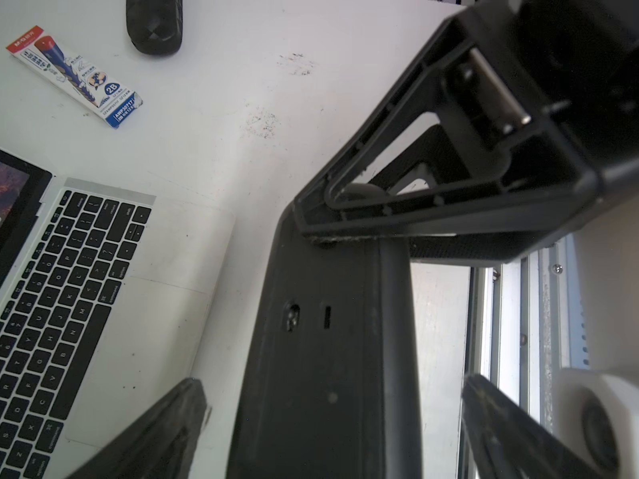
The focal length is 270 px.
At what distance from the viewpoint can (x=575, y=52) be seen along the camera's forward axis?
63mm

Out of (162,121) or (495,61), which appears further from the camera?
(162,121)

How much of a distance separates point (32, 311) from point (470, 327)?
0.431 m

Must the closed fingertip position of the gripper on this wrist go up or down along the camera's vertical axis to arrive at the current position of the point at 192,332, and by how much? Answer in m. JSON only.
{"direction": "down", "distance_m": 0.034}

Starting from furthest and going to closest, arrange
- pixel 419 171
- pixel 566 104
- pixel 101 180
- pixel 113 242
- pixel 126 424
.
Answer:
1. pixel 101 180
2. pixel 113 242
3. pixel 126 424
4. pixel 419 171
5. pixel 566 104

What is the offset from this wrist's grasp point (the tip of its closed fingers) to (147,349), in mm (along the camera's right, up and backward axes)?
(-166, -47, -169)

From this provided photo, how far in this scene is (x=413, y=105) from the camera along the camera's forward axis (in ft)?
0.285

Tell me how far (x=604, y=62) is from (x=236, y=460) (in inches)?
5.06

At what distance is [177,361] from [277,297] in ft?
0.741

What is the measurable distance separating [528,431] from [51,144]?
0.483m

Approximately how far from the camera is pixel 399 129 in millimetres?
91

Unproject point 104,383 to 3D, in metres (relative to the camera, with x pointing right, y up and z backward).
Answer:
(-0.195, -0.122, -0.258)

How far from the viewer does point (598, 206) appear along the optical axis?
62 millimetres

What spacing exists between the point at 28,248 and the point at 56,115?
0.162 meters

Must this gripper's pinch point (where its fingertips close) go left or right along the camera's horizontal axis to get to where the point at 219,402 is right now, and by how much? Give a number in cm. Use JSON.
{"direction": "left", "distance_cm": 9.7}

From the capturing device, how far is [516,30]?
0.073 meters

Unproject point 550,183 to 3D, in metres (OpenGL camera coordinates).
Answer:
(0.056, 0.013, -0.061)

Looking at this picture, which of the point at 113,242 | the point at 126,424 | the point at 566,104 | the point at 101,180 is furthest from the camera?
the point at 101,180

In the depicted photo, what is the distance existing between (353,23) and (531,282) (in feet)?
1.285

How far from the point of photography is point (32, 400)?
257 mm

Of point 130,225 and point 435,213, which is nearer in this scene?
point 435,213

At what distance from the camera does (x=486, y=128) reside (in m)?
0.075

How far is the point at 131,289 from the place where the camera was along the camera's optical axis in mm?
280

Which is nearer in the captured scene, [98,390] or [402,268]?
[402,268]

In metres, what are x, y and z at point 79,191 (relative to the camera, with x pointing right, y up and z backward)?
(-0.262, 0.049, -0.310)

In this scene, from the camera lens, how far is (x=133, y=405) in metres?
0.252

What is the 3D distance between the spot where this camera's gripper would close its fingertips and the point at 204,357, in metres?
0.215
